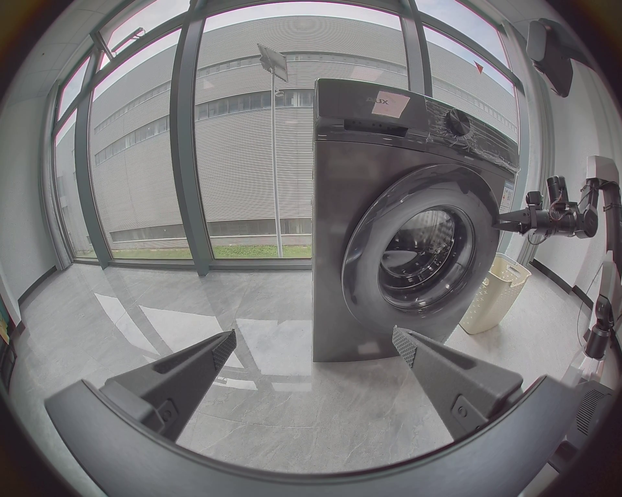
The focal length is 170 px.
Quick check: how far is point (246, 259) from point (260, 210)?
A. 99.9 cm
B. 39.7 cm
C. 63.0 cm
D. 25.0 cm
B. 39.7 cm
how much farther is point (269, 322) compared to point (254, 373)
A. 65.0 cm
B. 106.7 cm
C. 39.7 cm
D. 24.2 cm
D. 24.2 cm
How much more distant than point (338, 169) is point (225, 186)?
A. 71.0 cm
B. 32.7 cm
A. 71.0 cm
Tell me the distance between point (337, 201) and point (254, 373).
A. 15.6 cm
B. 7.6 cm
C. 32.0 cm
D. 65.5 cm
D. 65.5 cm
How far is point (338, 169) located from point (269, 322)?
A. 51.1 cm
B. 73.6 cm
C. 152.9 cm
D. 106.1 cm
B. 73.6 cm
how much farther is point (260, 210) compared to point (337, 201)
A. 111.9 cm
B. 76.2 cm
B. 76.2 cm
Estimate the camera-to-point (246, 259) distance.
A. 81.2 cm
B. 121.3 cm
B. 121.3 cm
